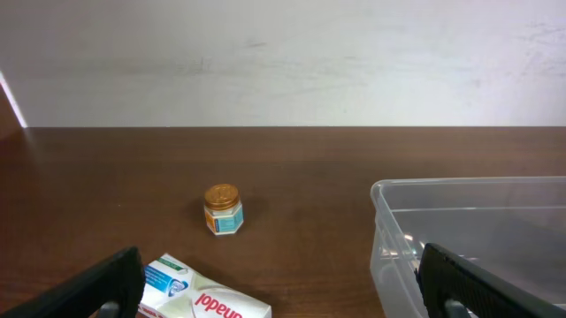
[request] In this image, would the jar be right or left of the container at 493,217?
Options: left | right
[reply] left
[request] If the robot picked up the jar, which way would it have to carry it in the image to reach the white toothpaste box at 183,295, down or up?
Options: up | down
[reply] down
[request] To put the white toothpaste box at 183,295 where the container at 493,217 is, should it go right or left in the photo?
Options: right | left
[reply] right
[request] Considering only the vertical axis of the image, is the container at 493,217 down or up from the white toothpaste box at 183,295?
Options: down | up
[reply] up
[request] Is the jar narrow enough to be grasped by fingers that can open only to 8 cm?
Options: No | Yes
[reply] Yes
